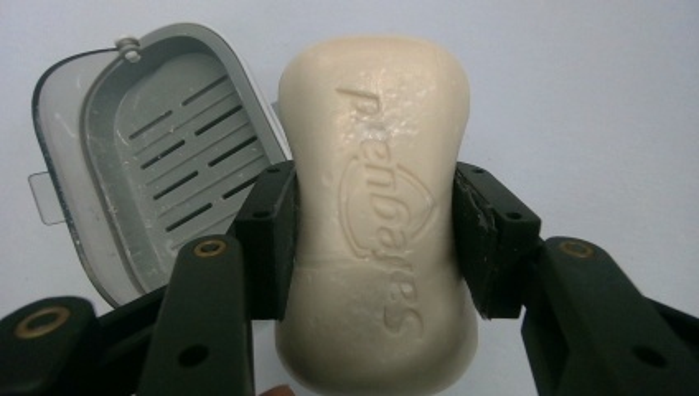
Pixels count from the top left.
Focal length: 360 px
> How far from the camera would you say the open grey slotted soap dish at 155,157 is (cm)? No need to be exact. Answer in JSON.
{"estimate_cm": 16}
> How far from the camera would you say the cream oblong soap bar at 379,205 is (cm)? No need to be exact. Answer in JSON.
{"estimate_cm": 8}
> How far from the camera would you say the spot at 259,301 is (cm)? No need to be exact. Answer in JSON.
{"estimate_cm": 8}
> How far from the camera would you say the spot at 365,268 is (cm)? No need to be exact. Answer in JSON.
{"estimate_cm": 8}
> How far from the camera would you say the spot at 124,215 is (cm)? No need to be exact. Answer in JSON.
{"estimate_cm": 15}
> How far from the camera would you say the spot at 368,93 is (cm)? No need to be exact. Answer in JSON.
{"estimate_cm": 8}
